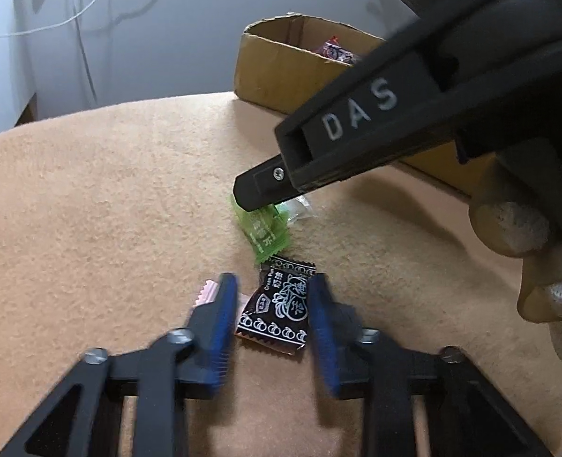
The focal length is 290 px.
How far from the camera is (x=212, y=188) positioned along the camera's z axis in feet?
0.543

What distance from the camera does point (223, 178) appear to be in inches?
6.77

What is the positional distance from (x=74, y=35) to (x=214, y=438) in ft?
2.204

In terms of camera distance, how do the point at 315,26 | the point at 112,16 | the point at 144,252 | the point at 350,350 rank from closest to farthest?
the point at 350,350
the point at 144,252
the point at 315,26
the point at 112,16

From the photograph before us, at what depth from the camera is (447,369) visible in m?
0.061

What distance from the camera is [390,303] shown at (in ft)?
0.466

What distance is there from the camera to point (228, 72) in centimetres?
59.3

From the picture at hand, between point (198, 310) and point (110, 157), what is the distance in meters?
0.131

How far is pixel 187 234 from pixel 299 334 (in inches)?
2.97

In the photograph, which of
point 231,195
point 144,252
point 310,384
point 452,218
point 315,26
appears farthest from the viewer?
point 315,26

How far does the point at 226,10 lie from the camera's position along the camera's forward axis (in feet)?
1.530

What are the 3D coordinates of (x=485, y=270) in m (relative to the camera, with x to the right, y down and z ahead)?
(0.147, 0.033, 0.169)

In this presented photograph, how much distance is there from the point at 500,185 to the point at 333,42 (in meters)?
0.287

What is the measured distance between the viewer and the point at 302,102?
8.30 inches

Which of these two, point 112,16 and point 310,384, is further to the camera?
point 112,16

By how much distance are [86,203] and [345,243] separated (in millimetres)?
153

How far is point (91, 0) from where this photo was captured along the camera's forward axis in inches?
13.03

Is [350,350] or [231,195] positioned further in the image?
[231,195]

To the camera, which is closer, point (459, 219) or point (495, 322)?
point (495, 322)

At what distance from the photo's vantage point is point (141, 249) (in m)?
0.133

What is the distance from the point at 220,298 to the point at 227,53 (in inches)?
24.37

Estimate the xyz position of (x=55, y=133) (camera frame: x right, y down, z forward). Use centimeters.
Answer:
(-17.8, -7.1, 16.7)

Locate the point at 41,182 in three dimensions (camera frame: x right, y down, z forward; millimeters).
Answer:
(-159, -27, 140)
